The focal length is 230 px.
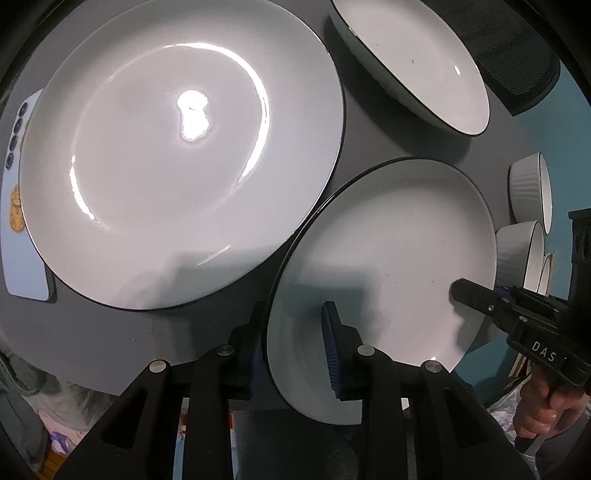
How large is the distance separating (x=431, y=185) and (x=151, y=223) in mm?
161

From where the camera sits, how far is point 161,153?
10.5cm

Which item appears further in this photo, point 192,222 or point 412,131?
point 412,131

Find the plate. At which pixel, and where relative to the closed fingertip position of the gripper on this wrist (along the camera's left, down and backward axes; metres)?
[384, 258], offset (-0.054, -0.028, 0.003)

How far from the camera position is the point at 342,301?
0.399 feet

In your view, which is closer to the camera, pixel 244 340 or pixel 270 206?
pixel 244 340

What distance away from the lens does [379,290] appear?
5.08 inches

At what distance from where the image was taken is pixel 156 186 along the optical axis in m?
0.107

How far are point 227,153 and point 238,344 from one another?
0.096 meters

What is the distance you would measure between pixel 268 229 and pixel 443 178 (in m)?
0.103

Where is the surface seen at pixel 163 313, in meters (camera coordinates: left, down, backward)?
(0.089, 0.045, -0.133)

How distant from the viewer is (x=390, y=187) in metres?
0.110

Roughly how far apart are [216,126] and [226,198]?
43mm

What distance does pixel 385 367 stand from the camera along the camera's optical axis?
0.210 feet

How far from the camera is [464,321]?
12.8cm

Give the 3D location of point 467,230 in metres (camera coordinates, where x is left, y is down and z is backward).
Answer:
(-0.123, -0.012, -0.126)

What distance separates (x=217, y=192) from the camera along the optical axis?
11.4 cm

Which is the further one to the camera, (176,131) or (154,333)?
(154,333)
